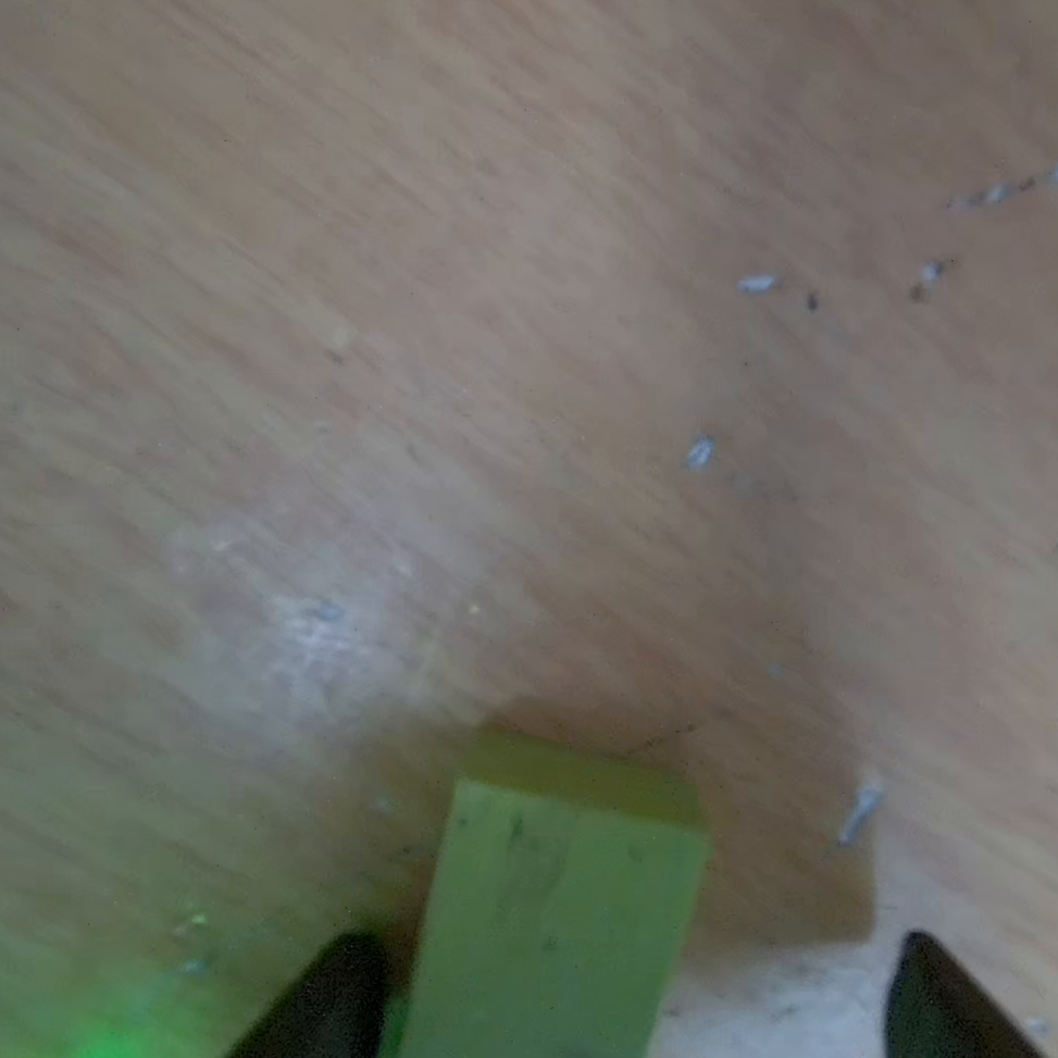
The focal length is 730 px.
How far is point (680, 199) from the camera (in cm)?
8.5
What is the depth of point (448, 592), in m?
0.089
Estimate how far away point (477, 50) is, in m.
0.080
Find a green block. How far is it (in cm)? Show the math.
Pixel: (567, 878)
Endpoints: (416, 960), (654, 1020)
Size in the image = sqrt((654 - 416)^2 + (1020 - 960)^2) = 245 px
Real size ≈ 2.7 cm
Distance from the camera = focal length * real size / size in the image = 730 * 2.7 / 245 = 8.0 cm
